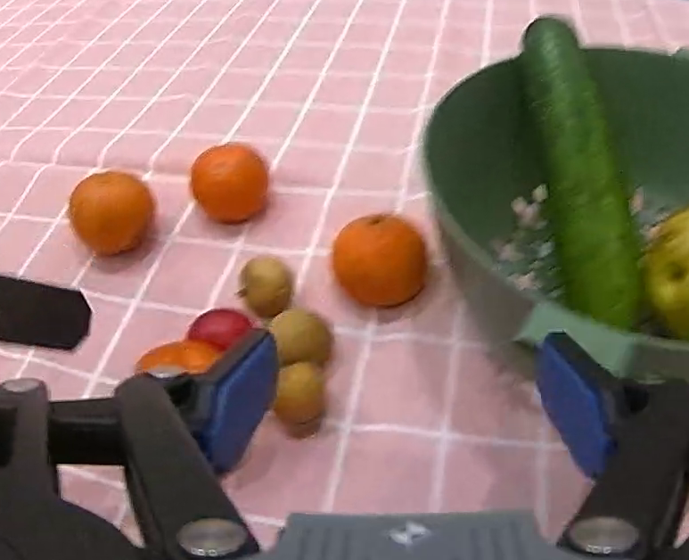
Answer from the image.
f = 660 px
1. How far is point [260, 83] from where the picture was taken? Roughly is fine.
Maybe 46 cm.
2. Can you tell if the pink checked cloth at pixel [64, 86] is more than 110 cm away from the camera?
no
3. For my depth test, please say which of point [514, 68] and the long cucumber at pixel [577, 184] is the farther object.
Point [514, 68] lies farther out.
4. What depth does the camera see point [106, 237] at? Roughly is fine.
Close to 32 cm.
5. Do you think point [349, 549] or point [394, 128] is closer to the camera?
Looks like point [349, 549].
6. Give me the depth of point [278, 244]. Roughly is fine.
Maybe 34 cm.
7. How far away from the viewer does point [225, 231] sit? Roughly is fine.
Approximately 35 cm.
